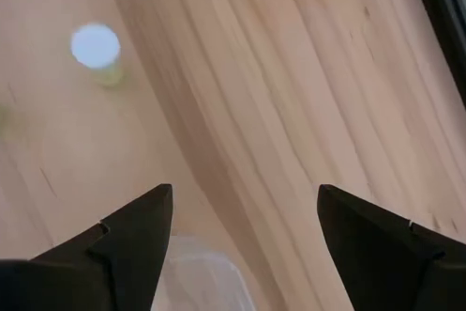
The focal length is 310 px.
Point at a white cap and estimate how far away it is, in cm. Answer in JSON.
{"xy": [94, 43], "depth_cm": 17.1}
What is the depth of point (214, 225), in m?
0.241
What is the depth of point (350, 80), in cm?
27.4
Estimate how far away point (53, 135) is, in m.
0.220
